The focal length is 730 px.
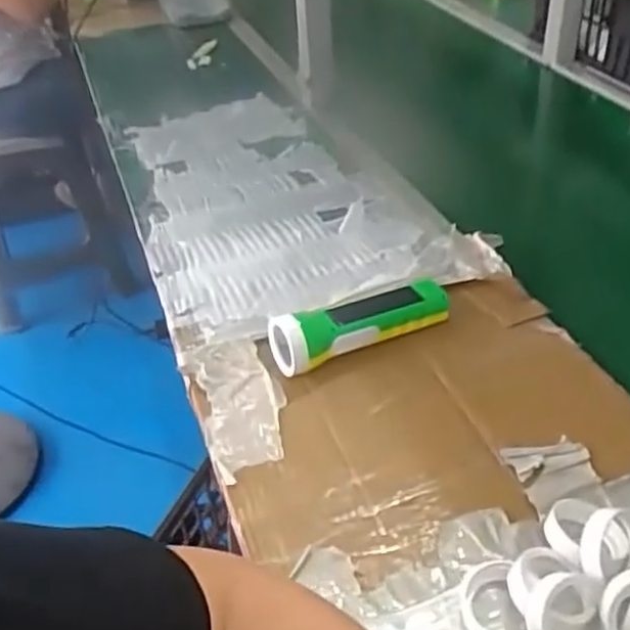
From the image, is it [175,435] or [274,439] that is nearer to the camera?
[274,439]

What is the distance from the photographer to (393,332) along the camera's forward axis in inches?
25.99

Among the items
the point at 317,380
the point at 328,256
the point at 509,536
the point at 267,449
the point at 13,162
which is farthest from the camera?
the point at 13,162

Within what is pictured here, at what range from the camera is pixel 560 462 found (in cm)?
54.0

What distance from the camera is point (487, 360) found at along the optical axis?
0.638 metres

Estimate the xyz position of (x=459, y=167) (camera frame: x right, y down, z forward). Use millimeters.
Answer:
(385, -391, 1918)

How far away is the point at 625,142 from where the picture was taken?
3.919 ft

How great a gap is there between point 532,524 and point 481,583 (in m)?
0.066

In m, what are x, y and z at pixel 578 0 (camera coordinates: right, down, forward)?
(0.451, -0.537, 1.228)

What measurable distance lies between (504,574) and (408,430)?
0.149 meters

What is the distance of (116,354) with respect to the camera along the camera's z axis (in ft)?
6.475

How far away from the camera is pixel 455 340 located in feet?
2.180

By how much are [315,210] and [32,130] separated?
123.2 cm

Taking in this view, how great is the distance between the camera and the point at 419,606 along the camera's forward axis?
0.459 metres

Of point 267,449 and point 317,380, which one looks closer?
point 267,449

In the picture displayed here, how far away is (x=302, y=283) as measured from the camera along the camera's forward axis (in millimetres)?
751

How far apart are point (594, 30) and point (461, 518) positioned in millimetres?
991

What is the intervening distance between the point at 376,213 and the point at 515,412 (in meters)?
0.343

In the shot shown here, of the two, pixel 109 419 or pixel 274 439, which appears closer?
pixel 274 439

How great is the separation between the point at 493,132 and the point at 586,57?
0.623 m

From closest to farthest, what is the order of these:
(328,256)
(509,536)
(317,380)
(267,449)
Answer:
(509,536)
(267,449)
(317,380)
(328,256)

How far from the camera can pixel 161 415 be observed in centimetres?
197.7

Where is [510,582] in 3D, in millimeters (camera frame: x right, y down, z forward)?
(122, 167, 443)
